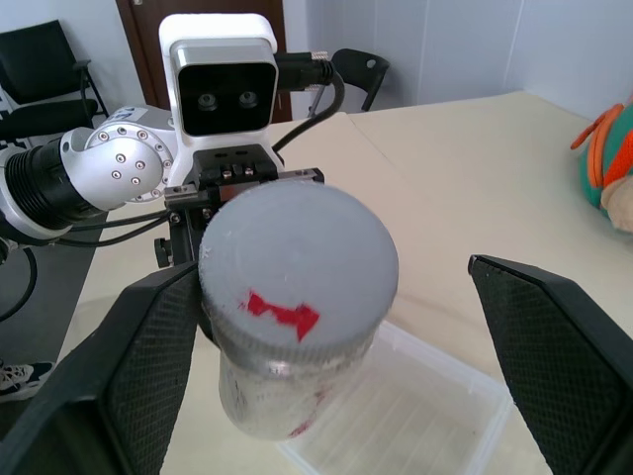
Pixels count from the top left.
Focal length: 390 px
(1) Along the viewing direction, how far away is the grey lid at <296, 263>? Roughly is fine.
Solution: 9 cm
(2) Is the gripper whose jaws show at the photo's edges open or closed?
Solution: Open
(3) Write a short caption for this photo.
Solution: Robot workspace seen from a wrist camera
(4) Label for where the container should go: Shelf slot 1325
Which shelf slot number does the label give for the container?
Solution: The label gives shelf slot 1325.
(5) Compute the depth of the spot at <425, 309> in camera coordinates. Roughly is fine.
Solution: 33 cm
(6) Determine the distance from the grey lid at <296, 263> to the spot at <425, 309>. Roughly is fine.
Solution: 27 cm
(7) Would you say the spot at <526, 390> sits under 10 cm away from the camera?
Solution: yes
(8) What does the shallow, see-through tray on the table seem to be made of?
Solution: It seems to be made of clear plastic.
